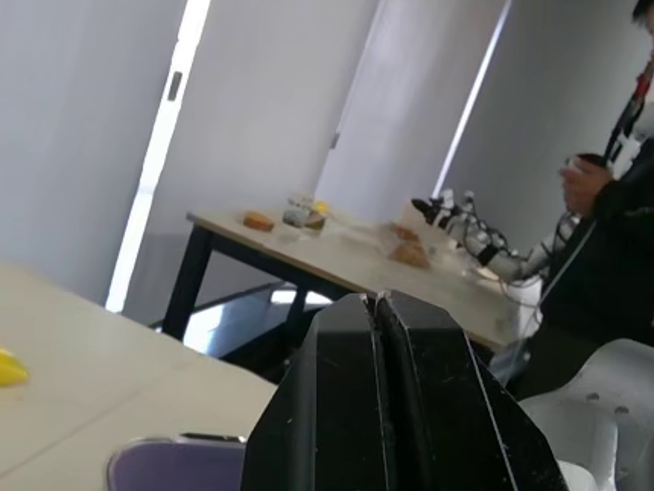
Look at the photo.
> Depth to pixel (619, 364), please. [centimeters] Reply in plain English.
Pixel (619, 364) sits 24.3 cm from the camera.
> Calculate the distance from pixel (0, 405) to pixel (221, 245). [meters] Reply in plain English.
The distance separating pixel (0, 405) and pixel (221, 245) is roughly 0.879 m.
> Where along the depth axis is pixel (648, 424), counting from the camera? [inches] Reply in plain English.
The estimated depth of pixel (648, 424) from the camera is 8.6 in.
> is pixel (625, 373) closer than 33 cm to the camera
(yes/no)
yes
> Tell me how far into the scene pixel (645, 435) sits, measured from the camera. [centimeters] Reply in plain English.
The depth of pixel (645, 435) is 21.7 cm.
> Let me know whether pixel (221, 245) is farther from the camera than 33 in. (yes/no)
yes
